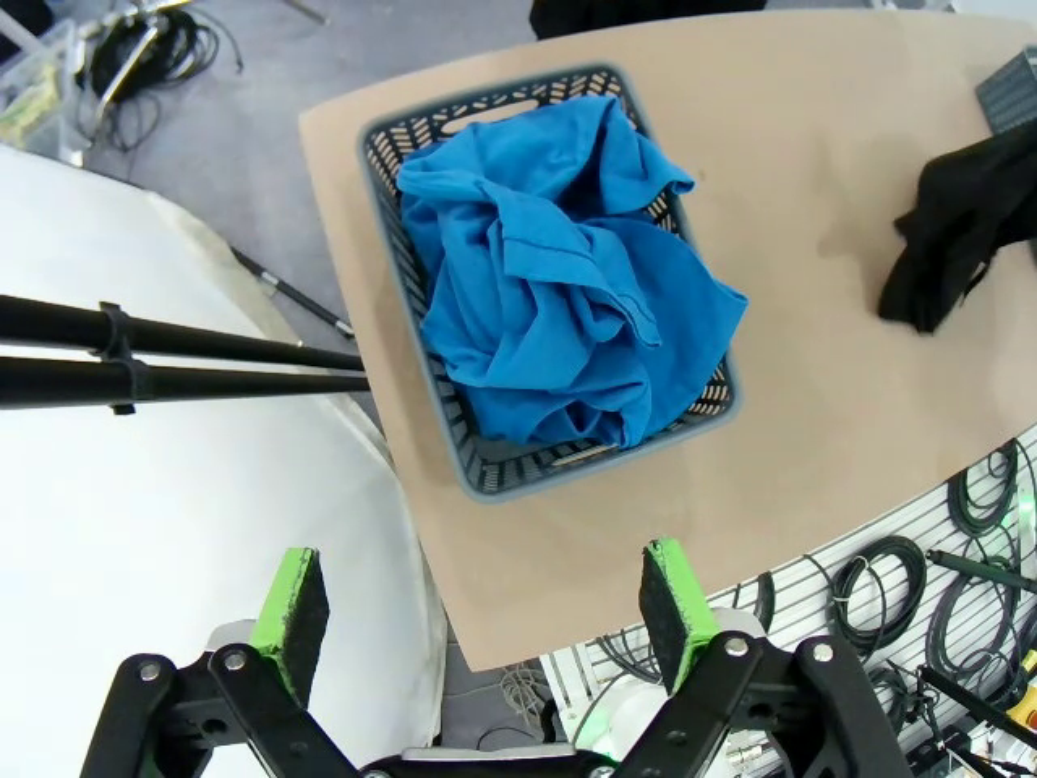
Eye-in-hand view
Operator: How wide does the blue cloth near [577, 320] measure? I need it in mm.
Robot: 199 mm.
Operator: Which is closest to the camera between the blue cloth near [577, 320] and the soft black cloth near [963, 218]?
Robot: The blue cloth.
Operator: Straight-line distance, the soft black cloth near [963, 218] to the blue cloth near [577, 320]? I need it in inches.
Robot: 17.3 in.
